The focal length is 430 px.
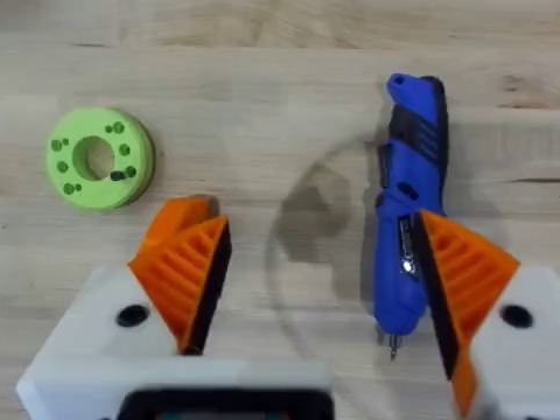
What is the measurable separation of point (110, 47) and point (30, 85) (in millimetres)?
82

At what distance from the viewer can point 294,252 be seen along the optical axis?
1.236ft

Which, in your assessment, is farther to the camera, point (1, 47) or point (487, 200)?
point (1, 47)

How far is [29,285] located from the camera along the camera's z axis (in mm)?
417

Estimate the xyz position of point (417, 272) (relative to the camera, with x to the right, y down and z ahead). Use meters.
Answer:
(0.105, 0.048, 0.320)

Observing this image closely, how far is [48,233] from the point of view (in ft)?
1.345

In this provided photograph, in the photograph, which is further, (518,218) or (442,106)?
(518,218)

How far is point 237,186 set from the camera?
0.380 metres

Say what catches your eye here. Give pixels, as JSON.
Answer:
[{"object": "blue screwdriver", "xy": [406, 222]}]

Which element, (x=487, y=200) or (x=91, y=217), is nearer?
(x=487, y=200)

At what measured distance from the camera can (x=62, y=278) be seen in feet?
1.350

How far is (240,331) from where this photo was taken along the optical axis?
39.0cm

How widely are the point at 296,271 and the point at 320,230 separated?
42mm

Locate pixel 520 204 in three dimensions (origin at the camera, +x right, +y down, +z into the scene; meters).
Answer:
(0.203, -0.004, 0.345)

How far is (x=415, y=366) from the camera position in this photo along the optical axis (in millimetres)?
369

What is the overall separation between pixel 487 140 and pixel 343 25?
155 mm

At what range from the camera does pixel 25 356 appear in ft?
1.391

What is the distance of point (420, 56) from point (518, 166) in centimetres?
12.4
